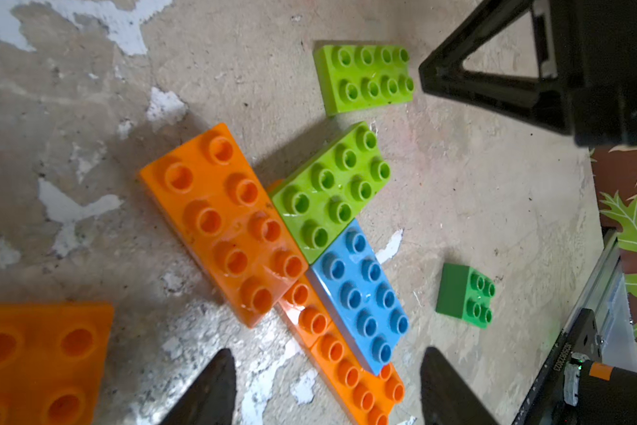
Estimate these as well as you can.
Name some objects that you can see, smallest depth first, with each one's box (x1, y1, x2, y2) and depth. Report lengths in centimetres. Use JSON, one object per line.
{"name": "orange toy brick", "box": [140, 123, 308, 327], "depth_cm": 11.1}
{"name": "lime green toy brick", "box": [270, 122, 391, 264], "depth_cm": 14.2}
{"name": "blue toy brick", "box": [307, 220, 409, 375], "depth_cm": 14.9}
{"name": "lime green toy brick", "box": [314, 45, 415, 117], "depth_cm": 17.1}
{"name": "lime green toy brick", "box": [436, 263, 495, 328], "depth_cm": 20.7}

